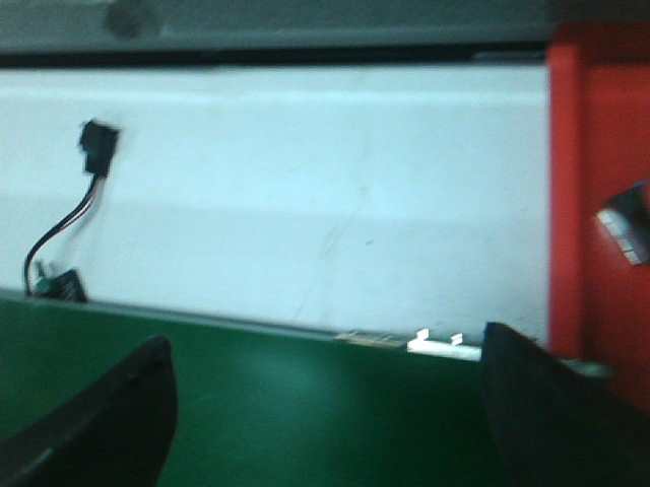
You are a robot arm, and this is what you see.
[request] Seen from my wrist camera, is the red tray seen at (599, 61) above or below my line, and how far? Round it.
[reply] up: 6 centimetres
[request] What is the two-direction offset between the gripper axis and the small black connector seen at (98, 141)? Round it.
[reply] left: 16 centimetres, up: 1 centimetre
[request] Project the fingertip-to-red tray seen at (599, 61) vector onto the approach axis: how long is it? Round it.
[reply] 19 centimetres
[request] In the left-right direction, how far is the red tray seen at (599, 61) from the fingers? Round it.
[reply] right: 15 centimetres
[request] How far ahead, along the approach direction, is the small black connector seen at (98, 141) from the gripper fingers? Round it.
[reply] 25 centimetres
